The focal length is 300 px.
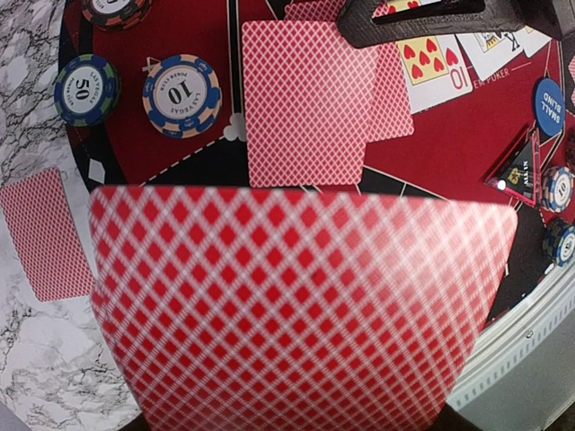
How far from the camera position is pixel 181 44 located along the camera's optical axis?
13.9 cm

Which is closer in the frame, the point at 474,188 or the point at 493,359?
the point at 474,188

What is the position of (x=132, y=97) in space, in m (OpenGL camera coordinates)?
(-0.089, 0.069, -0.143)

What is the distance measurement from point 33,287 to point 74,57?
16.3 centimetres

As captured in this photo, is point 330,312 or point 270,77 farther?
point 270,77

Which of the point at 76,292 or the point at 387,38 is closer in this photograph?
the point at 387,38

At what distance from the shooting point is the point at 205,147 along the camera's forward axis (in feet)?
0.52

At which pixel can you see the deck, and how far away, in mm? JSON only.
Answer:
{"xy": [296, 305], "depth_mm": 40}

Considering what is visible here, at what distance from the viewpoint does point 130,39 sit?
5.21 inches

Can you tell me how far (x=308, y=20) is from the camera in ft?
0.47

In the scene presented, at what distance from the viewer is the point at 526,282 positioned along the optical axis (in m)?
0.23

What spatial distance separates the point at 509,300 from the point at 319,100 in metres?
0.25

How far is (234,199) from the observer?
0.115ft

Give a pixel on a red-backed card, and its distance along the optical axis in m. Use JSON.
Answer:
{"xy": [305, 104], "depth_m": 0.139}

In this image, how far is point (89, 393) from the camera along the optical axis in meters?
0.20

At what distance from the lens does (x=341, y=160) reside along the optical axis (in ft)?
0.51

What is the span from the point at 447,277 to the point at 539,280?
11.69 inches

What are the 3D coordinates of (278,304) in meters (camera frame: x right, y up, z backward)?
(-0.002, -0.011, -0.039)

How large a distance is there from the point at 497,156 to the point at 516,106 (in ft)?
0.15
